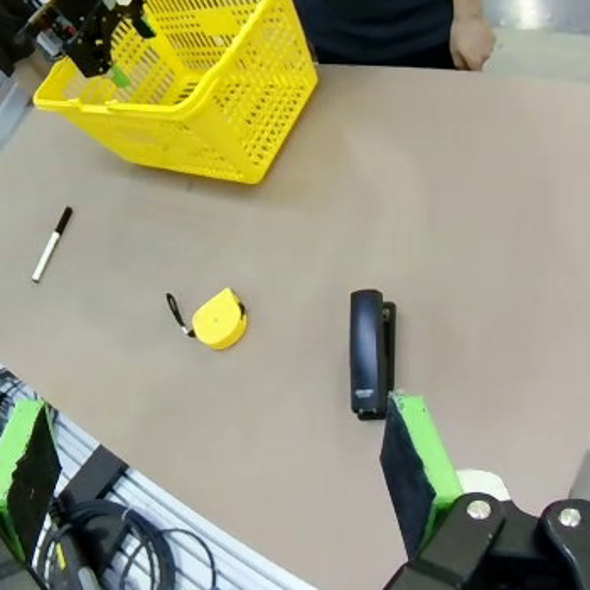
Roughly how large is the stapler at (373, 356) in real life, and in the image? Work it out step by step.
Actual size ≈ 11.8 cm
Opposite edges: (373, 290), (373, 418)
Size in the image = 418 - 290 = 128 px
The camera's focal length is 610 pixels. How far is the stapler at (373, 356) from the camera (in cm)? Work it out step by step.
Distance from the camera = focal length * actual size / size in the image = 610 * 11.8 / 128 = 56.2 cm
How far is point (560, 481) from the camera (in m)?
0.409
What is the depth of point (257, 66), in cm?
70.9
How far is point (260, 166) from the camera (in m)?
0.761
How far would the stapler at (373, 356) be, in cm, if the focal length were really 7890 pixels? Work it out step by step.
Distance from the camera = focal length * actual size / size in the image = 7890 * 11.8 / 128 = 727.4 cm
